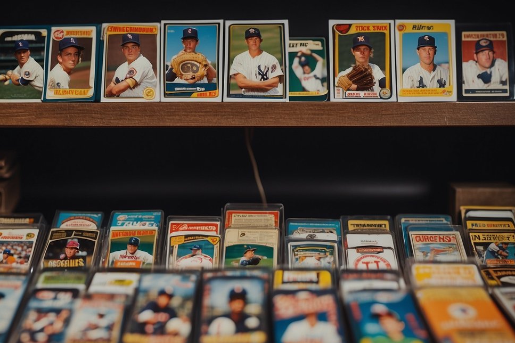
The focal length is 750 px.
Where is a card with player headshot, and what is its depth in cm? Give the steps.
Location: (426, 60)
Endpoints: (423, 20), (429, 100)
Apparent size = sqrt((429 - 423)^2 + (100 - 20)^2) = 80 px
True size: about 8.1 cm
Distance from the camera = focal length * true size / apparent size = 750 * 8.1 / 80 = 75.9 cm
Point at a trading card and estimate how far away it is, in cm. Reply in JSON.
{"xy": [469, 327], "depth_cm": 62.1}
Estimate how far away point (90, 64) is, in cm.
77.3
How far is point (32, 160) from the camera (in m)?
0.898
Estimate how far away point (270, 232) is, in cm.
76.0
